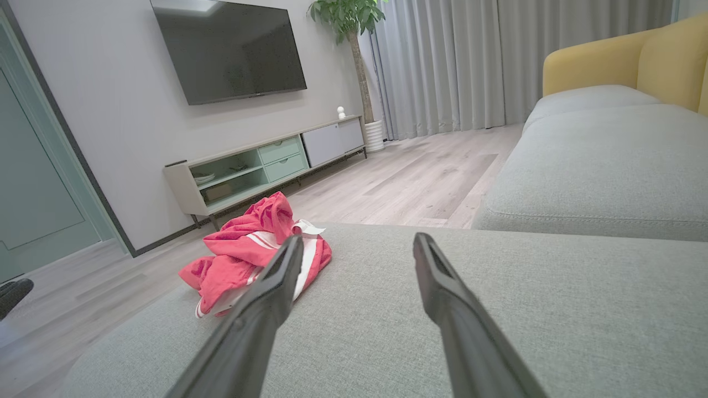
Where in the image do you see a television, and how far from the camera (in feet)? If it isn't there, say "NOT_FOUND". x=230, y=50, 7 feet
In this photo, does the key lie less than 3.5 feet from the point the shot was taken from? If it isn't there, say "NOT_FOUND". NOT_FOUND
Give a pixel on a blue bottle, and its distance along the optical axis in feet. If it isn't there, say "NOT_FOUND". NOT_FOUND
